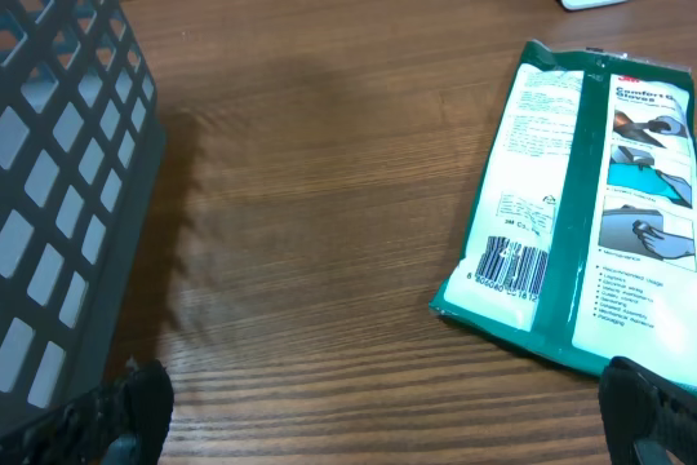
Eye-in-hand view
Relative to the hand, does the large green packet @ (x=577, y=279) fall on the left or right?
Right.
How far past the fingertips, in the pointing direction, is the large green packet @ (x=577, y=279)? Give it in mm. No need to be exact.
123 mm.
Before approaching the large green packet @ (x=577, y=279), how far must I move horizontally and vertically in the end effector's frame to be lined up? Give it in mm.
Right 103 mm, down 50 mm.
